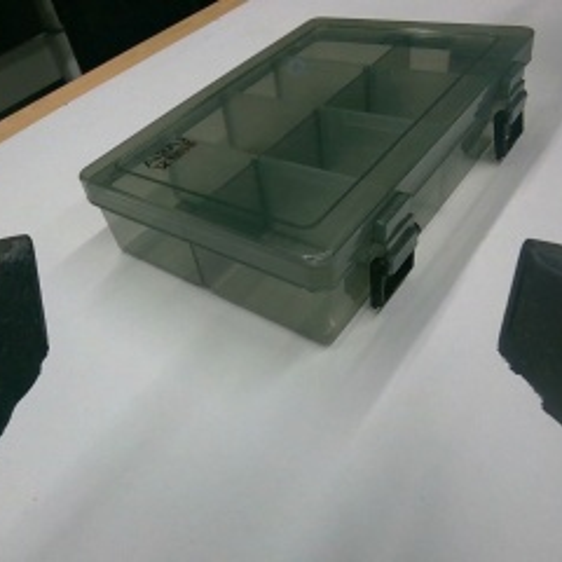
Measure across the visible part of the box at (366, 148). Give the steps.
True size ≈ 20.9 cm
Opposite edges: (174, 276), (532, 40)
Size in the image = √((532 - 174)² + (276 - 40)²) = 429 px
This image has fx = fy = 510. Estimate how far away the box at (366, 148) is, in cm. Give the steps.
Distance from the camera = focal length · true size / size in the image = 510 · 20.9 / 429 = 24.8 cm
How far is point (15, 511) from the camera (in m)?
0.168
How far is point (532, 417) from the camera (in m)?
0.158
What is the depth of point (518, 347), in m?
0.090
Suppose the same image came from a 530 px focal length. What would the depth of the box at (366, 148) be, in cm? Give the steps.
Distance from the camera = focal length · true size / size in the image = 530 · 20.9 / 429 = 25.8 cm
